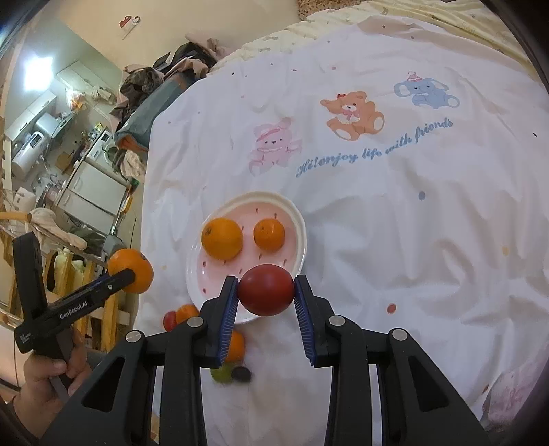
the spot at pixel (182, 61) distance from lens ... 68.9 cm
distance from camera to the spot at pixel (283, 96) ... 43.1 cm
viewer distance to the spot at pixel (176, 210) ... 42.0 cm
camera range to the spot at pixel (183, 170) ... 47.1 cm
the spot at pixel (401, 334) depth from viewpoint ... 6.1 cm
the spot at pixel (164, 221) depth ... 41.8 cm
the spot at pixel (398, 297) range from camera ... 17.4 cm
